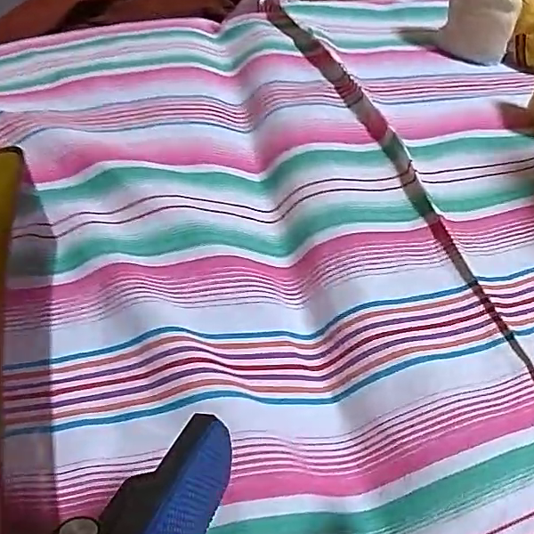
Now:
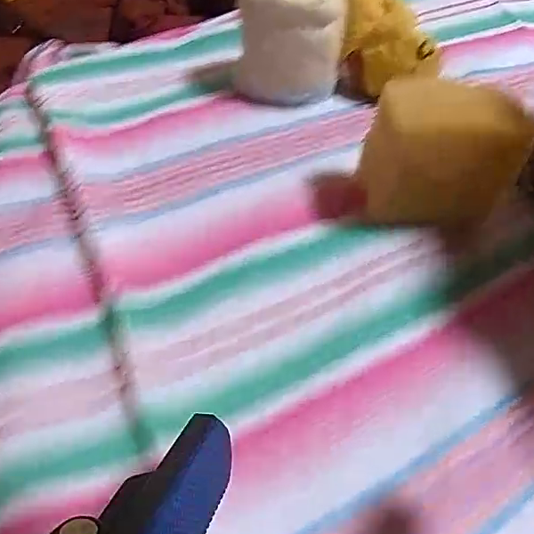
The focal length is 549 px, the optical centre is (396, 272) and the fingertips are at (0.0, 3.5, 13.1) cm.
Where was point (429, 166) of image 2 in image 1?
out of view
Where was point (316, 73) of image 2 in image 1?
[498, 43]
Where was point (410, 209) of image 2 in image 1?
out of view
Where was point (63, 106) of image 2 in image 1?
[315, 29]
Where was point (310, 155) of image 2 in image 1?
[493, 92]
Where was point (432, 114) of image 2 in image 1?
out of view
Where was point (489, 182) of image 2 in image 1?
out of view
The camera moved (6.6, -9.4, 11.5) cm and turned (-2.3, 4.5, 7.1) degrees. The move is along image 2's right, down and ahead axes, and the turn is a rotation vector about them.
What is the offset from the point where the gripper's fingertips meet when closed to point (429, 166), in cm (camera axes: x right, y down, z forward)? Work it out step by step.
In image 1: out of view, so can't triangulate
Depth ≈ 21.1 cm
Right of the camera = (x - centre x) · depth / focal length = (429 - 396) · 21.1 / 549 = 1.3 cm
Down from the camera = (y - centre y) · depth / focal length = (166 - 272) · 21.1 / 549 = -4.1 cm
From the fingertips = (right, down, depth) - fingertips = (1.3, -4.1, 21.1) - (0.0, 3.5, 13.1) = (1.3, -7.6, 8.0) cm
Is that point where the fingertips would close? no
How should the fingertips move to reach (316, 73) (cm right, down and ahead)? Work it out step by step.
In image 1: (498, 43)
Lens distortion: too large to triangulate
Depth ≈ 27.2 cm
Right of the camera ≈ -4.2 cm
Down from the camera ≈ -10.4 cm
From the fingertips = (right, down, depth) - fingertips = (-4.2, -10.4, 27.2) - (0.0, 3.5, 13.1) = (-4.2, -13.9, 14.1) cm
Is that point where the fingertips would close? no
